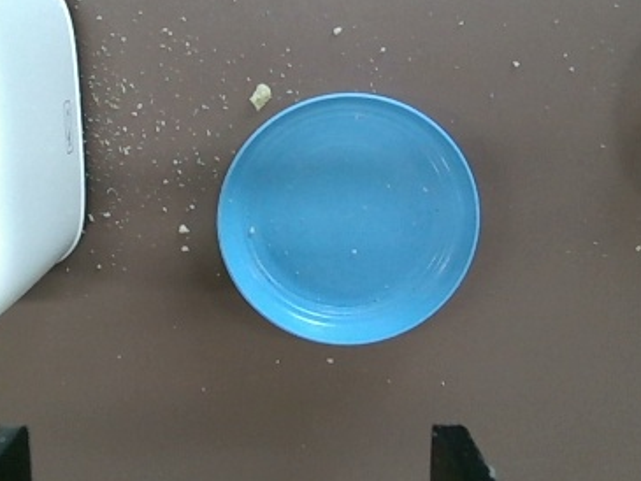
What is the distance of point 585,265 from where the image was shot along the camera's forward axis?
1.856 ft

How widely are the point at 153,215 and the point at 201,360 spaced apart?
0.131 meters

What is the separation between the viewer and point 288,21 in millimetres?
493

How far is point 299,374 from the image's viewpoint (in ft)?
1.914

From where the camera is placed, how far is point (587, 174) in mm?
542

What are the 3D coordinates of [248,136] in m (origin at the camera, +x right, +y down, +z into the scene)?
(-0.056, -0.081, 0.518)

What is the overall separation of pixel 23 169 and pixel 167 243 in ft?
0.549

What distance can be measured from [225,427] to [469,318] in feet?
0.744

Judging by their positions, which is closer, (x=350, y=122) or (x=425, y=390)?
(x=350, y=122)

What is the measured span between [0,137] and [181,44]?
0.578 feet

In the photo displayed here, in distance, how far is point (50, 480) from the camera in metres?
0.605

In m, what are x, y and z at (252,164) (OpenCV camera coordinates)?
(-0.052, -0.058, 0.512)

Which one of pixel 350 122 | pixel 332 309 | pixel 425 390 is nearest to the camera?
pixel 350 122

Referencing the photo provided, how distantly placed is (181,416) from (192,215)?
0.593ft

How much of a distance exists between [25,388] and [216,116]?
0.288 meters

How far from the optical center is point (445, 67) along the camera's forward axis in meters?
0.510

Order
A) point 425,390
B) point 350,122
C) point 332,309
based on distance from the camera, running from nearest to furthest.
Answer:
point 350,122
point 332,309
point 425,390

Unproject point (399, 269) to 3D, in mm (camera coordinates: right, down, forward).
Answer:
(62, 22, 550)

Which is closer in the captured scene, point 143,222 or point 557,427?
point 143,222

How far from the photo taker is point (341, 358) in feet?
1.906

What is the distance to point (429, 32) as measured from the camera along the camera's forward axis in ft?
1.645

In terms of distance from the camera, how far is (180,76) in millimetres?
501

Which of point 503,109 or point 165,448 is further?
point 165,448
